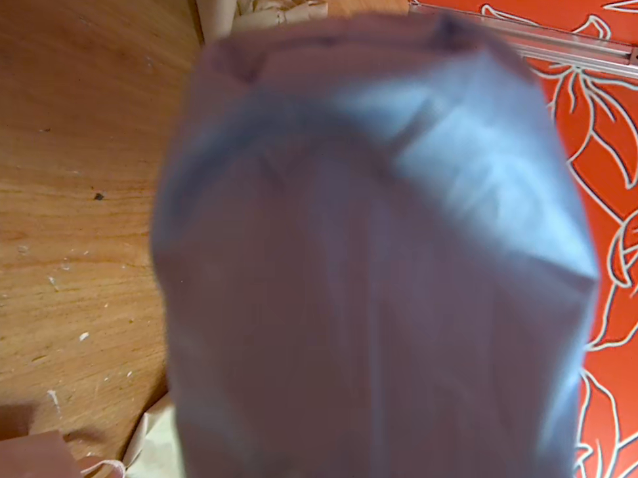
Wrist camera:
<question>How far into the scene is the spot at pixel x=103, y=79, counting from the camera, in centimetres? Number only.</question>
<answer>20.7</answer>
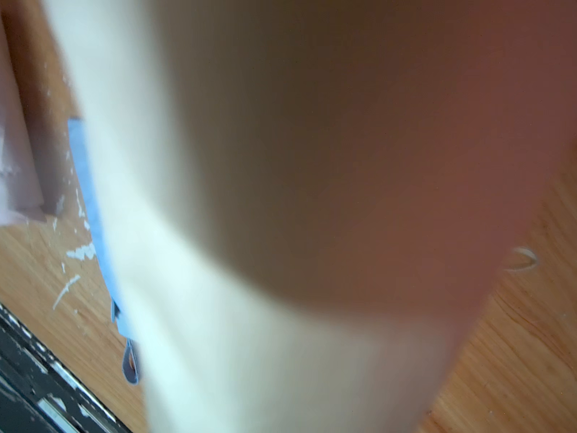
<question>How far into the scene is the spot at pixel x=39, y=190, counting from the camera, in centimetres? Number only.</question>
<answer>21.7</answer>
